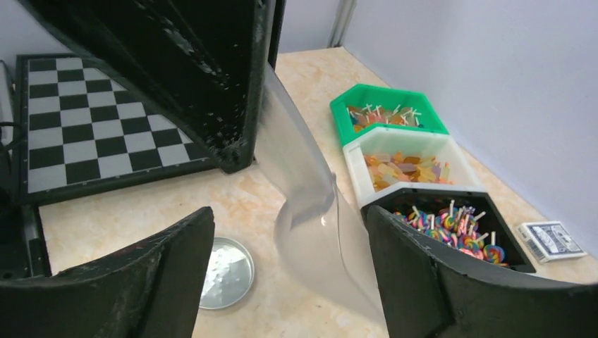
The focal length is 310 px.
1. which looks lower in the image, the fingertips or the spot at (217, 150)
the fingertips
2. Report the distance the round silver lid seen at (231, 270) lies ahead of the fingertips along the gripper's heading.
about 61mm
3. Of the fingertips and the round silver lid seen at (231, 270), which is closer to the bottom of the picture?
the round silver lid seen at (231, 270)
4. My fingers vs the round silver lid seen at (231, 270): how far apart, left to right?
75mm to the left
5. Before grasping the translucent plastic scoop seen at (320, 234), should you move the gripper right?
yes
